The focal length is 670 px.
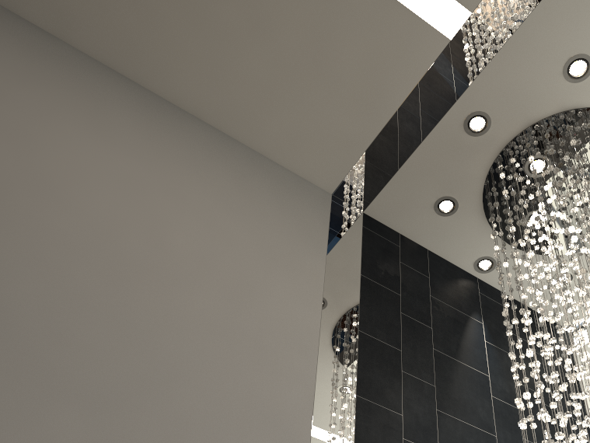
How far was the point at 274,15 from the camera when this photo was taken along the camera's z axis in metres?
4.67

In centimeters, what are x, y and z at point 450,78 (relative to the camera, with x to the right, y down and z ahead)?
(104, -93, 479)

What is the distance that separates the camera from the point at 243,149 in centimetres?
521

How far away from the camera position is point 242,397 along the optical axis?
3.61 m

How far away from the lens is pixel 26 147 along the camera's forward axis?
4.07 m

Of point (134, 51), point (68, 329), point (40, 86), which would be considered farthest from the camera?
point (134, 51)

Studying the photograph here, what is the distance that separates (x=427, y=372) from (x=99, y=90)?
2874 millimetres

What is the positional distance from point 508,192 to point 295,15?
79.6 inches

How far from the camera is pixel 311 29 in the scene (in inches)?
185

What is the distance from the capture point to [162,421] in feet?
10.7

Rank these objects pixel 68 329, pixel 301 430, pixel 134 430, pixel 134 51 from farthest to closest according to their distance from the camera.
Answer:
pixel 134 51, pixel 301 430, pixel 68 329, pixel 134 430

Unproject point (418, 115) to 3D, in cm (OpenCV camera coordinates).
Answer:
(87, -72, 498)

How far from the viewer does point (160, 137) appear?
4785mm

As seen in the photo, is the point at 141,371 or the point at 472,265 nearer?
the point at 141,371

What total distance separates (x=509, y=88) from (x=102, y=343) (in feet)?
10.4

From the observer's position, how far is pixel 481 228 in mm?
5507

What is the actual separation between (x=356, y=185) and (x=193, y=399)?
2485 millimetres

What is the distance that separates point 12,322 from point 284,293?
171cm

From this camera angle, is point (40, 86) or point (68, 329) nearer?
point (68, 329)

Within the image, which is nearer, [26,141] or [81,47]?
[26,141]

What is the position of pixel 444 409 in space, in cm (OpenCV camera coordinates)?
(102, 127, 442)

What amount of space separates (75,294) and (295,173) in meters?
2.28

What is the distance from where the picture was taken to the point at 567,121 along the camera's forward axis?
4.80 m
